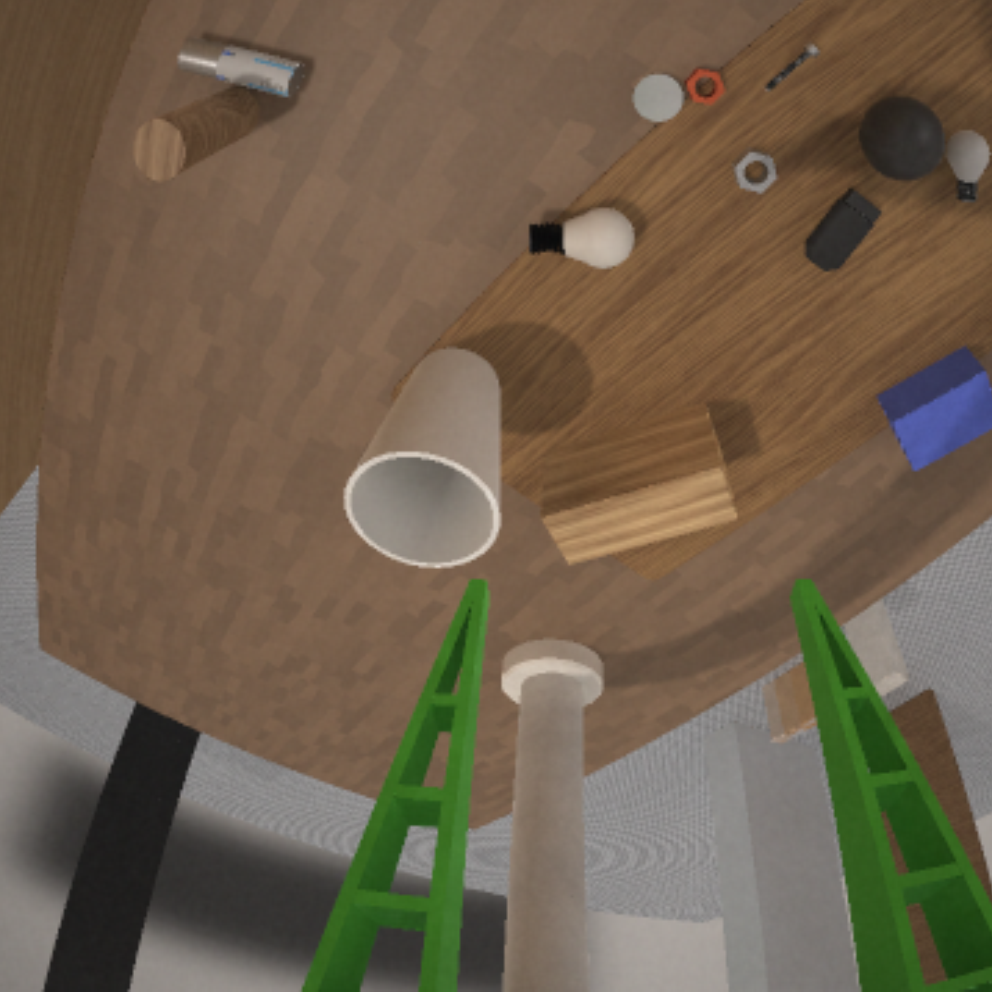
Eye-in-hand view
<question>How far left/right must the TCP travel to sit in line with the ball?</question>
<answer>For the ball: 13.2 cm to the right.</answer>
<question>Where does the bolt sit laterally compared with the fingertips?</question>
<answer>9.4 cm to the right, more or less.</answer>
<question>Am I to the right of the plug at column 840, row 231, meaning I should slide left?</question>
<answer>no</answer>
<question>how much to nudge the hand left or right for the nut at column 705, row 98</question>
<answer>Estimate: 4.5 cm to the right.</answer>
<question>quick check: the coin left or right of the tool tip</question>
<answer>Right, that's it.</answer>
